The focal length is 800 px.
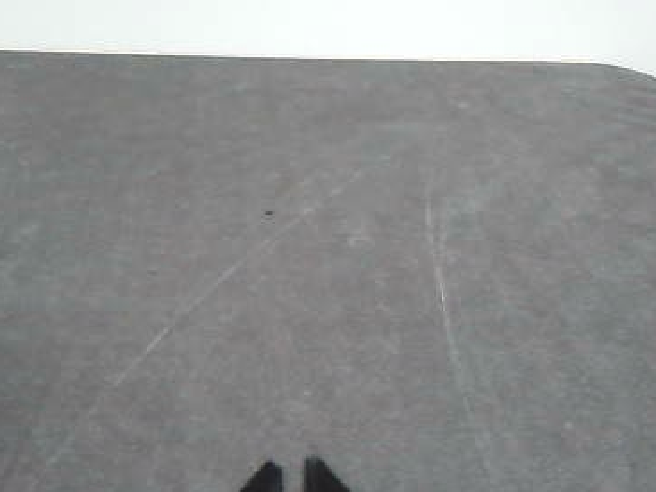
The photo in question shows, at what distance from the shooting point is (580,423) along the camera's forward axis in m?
0.324

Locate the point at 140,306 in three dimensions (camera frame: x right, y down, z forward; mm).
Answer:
(-87, 28, 368)

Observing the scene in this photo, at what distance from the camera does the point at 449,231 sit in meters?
0.458

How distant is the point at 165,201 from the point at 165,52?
264 millimetres

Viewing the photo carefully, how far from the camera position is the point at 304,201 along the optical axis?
0.475m

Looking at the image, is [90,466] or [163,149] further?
[163,149]

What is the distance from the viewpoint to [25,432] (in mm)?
291

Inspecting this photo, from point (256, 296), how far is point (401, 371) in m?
0.083

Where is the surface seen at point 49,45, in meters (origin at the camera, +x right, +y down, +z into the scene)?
(-0.229, -0.164, 0.666)

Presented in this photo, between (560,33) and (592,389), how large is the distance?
1.484ft

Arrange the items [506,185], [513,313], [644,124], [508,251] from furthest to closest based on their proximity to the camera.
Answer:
[644,124]
[506,185]
[508,251]
[513,313]

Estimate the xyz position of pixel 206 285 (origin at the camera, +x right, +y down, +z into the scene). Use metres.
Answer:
(-0.059, 0.019, 0.388)

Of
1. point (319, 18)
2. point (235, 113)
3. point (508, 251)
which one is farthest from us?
point (319, 18)

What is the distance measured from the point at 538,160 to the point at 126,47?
34.8cm

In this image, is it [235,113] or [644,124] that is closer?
[235,113]

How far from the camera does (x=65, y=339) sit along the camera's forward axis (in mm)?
341

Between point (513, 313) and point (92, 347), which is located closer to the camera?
point (92, 347)

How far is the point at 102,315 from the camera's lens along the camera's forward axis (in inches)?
14.09

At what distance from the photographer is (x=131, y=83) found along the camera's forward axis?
0.633m

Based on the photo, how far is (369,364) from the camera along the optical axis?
34.5 cm

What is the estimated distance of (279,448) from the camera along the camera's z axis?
0.969ft

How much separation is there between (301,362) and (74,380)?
0.094 meters

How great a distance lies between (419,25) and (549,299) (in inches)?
14.32
